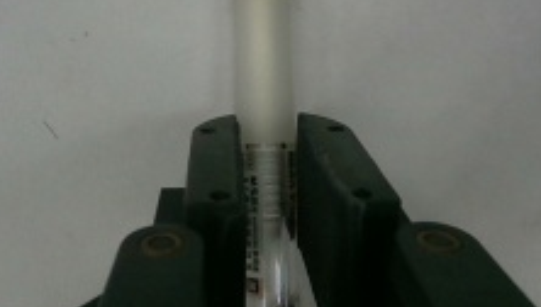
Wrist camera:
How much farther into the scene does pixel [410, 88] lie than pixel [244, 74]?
0.8 inches.
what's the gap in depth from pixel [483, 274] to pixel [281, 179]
1.1 inches.
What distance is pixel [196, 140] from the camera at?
3.4 inches.
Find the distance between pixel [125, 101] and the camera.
4.3 inches.
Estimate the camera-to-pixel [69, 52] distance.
4.3 inches.
